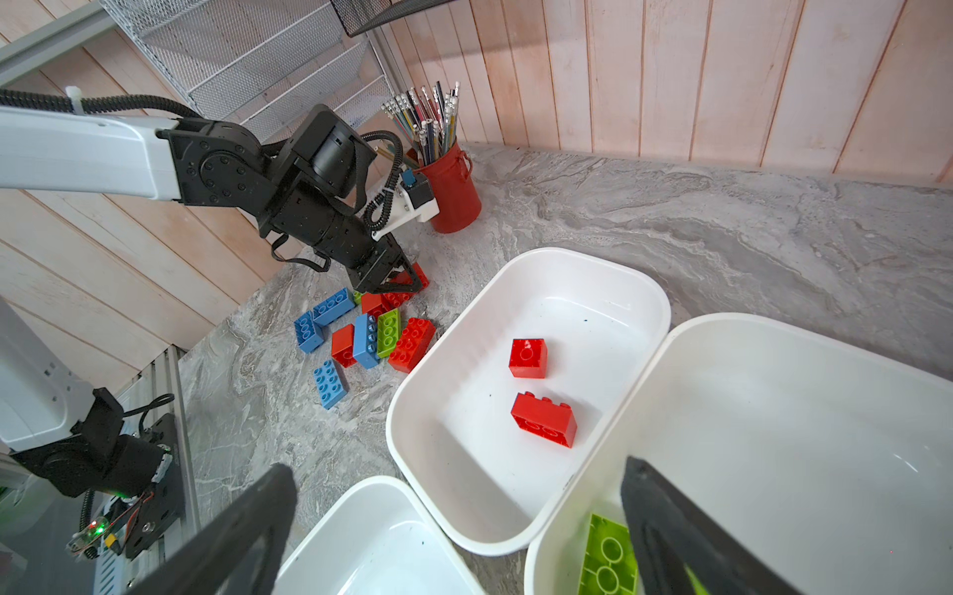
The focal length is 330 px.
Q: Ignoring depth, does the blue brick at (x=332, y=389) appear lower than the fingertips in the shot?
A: no
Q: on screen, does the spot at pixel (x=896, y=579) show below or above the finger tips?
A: below
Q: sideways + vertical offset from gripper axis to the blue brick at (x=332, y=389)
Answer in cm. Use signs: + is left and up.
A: [+15.2, -21.1]
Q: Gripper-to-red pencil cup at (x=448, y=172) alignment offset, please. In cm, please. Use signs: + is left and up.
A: [+0.3, +1.3]
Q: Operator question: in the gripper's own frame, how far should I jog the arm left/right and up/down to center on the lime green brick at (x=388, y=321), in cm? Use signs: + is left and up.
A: [+8.7, -15.7]
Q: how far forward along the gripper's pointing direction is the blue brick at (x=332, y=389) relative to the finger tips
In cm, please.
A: 26.8
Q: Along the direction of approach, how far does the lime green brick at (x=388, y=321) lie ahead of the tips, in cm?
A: 33.5
